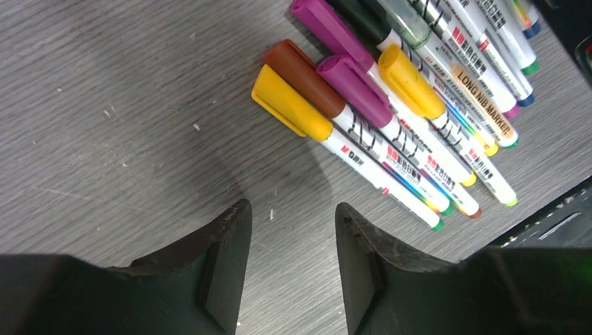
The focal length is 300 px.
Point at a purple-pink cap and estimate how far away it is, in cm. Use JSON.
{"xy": [329, 34], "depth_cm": 12.1}
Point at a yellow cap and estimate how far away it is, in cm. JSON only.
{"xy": [274, 94], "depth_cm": 12.5}
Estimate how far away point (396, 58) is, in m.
0.13
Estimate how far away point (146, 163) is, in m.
0.13
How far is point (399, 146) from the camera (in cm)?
15.2
